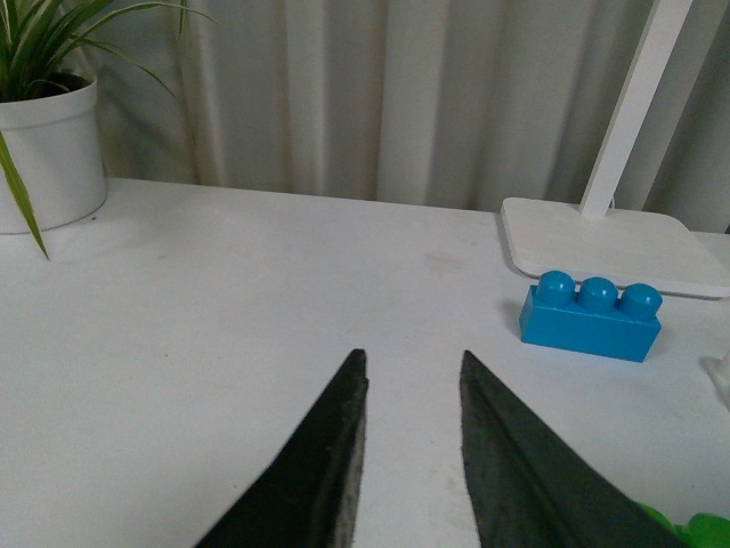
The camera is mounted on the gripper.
Looking at point (75, 299) and point (589, 67), the one further back is point (589, 67).
Point (228, 137) sits deeper in the scene than point (419, 353), by 26 cm.
Relative to the camera, point (592, 381) sits at a depth of 34 cm.
